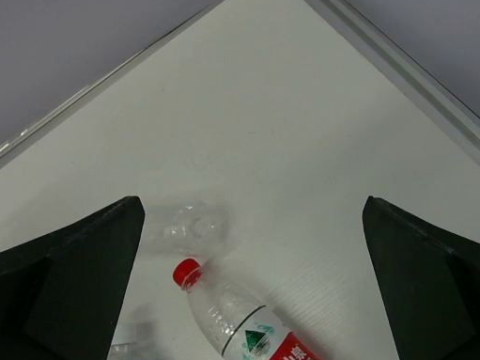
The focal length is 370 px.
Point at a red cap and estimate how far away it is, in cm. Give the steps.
Pixel: (190, 269)
Edges: (177, 283), (197, 263)
Size in the image = √((197 − 177)² + (283 − 263)²) = 28 px
Real size ≈ 3.1 cm
Depth = focal length × real size ÷ size in the image = 370 × 3.1 ÷ 28 = 41.0 cm
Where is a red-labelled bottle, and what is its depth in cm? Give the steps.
Pixel: (240, 327)
Edges: (219, 353), (264, 306)
Size in the image = √((264 − 219)² + (353 − 306)²) = 65 px
Real size ≈ 6.0 cm
Depth = focal length × real size ÷ size in the image = 370 × 6.0 ÷ 65 = 34.2 cm
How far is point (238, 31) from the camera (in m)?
0.572
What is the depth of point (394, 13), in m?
0.474
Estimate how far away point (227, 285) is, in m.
0.402
